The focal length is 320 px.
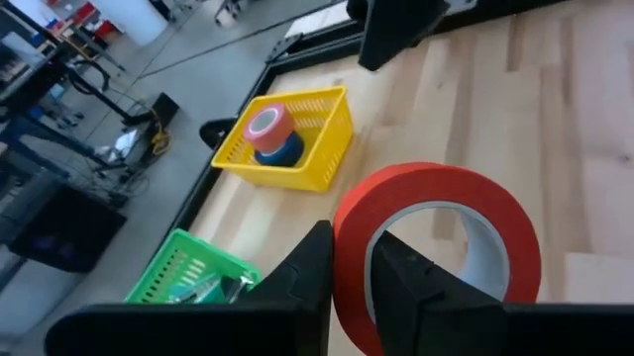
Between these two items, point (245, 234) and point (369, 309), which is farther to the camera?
point (245, 234)

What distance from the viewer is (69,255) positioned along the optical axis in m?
1.720

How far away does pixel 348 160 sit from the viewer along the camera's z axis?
0.400 metres

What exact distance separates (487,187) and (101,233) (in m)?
2.224

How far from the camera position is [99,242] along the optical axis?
6.050ft

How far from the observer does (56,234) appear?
1667 millimetres

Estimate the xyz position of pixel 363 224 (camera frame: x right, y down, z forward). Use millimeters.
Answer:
(12, 12, 88)

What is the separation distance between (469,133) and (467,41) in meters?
0.172

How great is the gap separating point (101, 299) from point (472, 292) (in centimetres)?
204.4

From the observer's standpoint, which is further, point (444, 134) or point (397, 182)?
point (444, 134)

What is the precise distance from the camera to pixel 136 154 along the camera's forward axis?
2370 mm

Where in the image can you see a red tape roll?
[436,258]

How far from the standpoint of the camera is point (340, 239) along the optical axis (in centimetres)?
8.8

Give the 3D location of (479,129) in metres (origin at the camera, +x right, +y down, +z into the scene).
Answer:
(0.169, -0.055, 0.338)

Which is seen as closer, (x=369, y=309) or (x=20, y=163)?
(x=369, y=309)

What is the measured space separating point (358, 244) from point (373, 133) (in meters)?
0.337

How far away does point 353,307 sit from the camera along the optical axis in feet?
0.290

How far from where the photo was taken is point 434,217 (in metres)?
0.294
